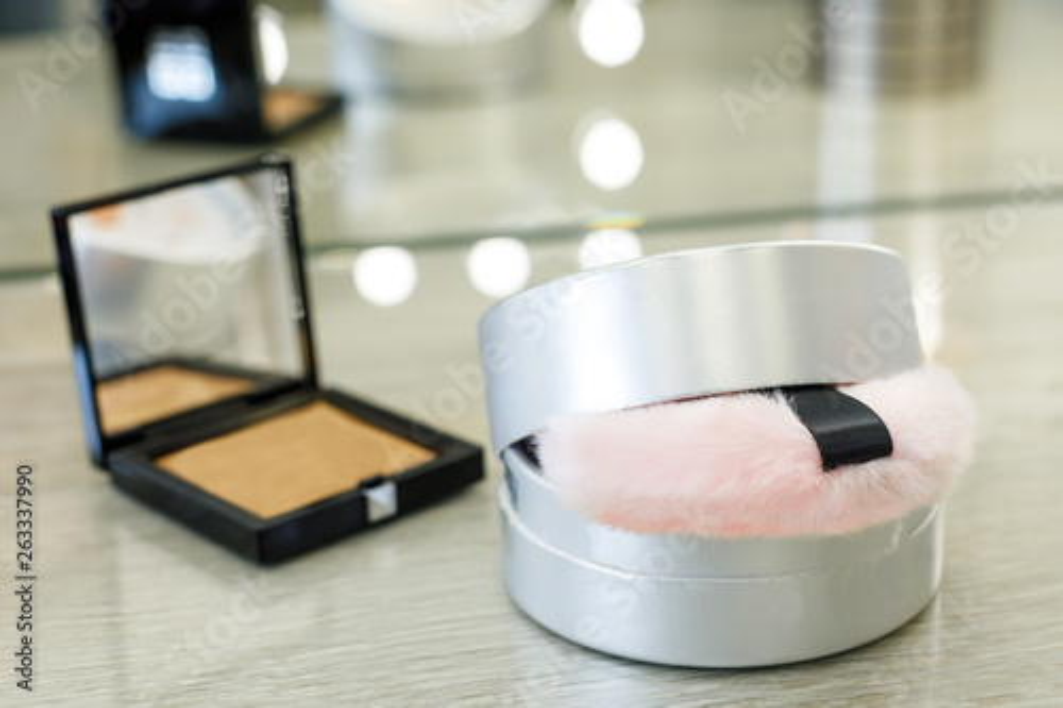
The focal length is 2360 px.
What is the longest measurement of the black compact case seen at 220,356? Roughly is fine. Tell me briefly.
About 10 centimetres, I think.

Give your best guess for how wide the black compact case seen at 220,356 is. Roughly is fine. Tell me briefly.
About 6 centimetres.

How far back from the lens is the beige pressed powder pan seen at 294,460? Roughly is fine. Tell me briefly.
That's 53 centimetres.

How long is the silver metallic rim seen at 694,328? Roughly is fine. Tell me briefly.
It's 8 centimetres long.

